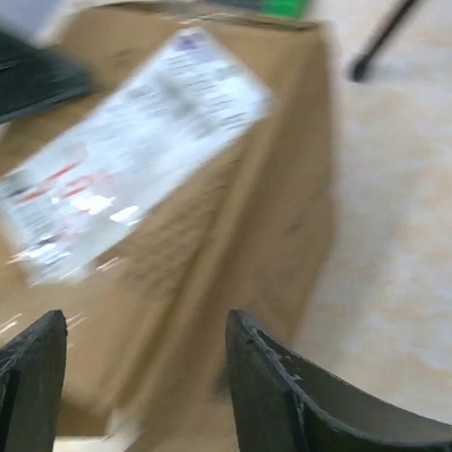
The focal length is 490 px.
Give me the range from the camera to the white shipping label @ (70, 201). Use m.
approx. 0.226 meters

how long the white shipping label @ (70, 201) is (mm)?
approx. 133 millimeters

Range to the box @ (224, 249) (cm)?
approx. 20.2 centimeters

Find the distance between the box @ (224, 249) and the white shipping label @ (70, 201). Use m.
approx. 0.075 meters

